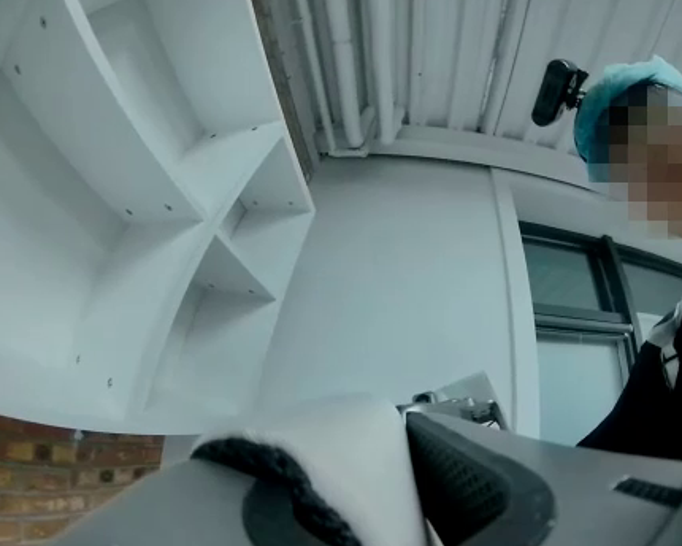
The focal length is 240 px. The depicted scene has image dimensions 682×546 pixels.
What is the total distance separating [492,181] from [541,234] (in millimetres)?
572

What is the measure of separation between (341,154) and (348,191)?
0.651 ft

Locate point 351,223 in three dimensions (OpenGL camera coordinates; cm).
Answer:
(4.6, 24.3, -116.6)

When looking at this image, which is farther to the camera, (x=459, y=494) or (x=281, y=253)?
(x=281, y=253)

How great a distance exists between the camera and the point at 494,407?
0.170m

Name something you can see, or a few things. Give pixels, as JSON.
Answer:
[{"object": "white shoulder strap", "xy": [338, 472]}]

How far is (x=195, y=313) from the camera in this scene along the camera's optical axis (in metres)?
0.635

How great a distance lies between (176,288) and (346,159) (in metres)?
1.389

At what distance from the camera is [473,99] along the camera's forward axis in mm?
1121

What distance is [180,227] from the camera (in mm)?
378

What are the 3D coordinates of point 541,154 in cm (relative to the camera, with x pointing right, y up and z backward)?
(118.7, 78.4, -109.3)

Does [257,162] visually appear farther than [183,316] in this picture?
No

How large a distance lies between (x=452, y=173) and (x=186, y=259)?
4.526ft

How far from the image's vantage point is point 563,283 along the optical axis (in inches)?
45.73

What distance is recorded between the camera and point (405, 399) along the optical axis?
2.316 ft

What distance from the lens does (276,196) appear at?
729mm

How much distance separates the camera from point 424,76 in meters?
1.120

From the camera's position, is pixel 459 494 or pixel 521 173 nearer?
pixel 459 494
